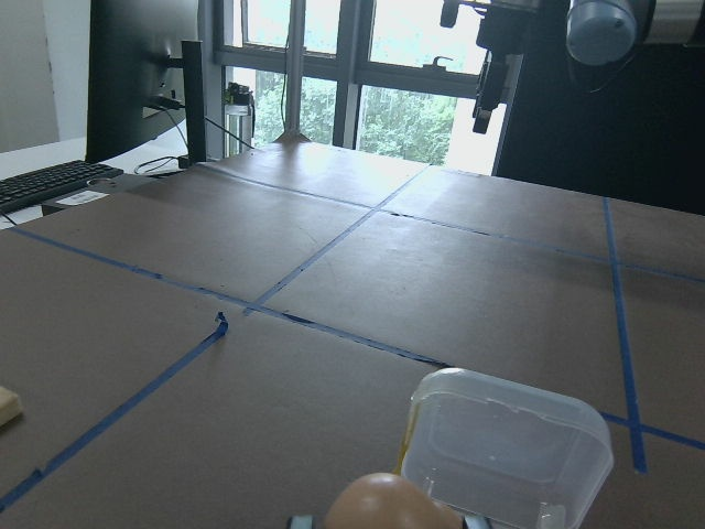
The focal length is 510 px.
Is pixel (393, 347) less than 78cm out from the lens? yes
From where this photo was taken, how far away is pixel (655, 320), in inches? 25.4in
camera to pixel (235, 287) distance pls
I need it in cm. 62.2cm
